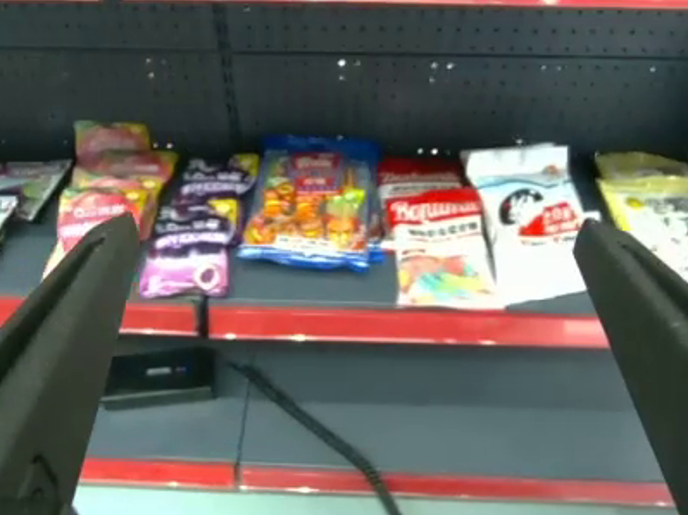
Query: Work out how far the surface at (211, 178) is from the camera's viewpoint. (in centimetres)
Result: Approximately 77.9 cm
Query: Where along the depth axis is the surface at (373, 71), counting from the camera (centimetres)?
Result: Approximately 74.8 cm
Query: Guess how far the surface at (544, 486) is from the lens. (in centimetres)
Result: Approximately 94.0 cm
